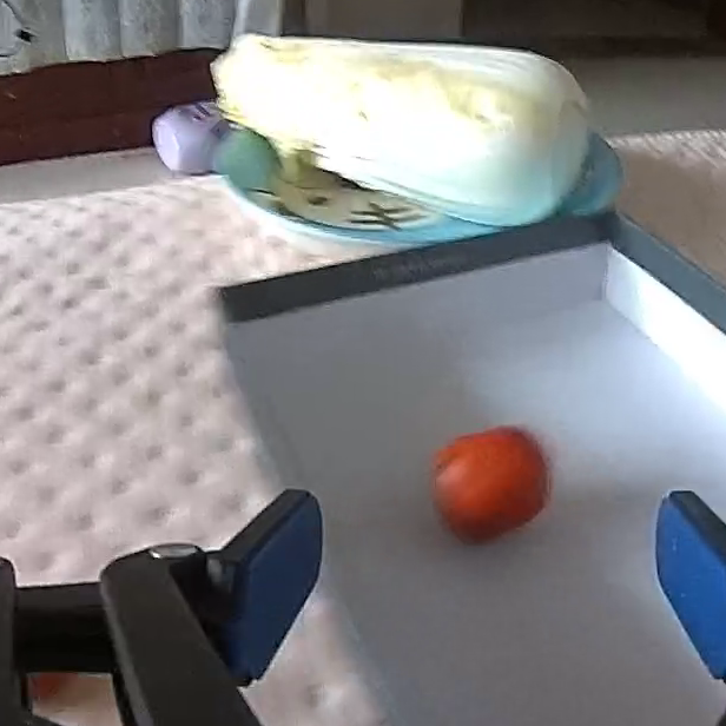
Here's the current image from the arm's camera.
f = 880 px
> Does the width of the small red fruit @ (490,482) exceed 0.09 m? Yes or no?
no
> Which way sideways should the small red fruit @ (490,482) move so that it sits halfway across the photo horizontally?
left
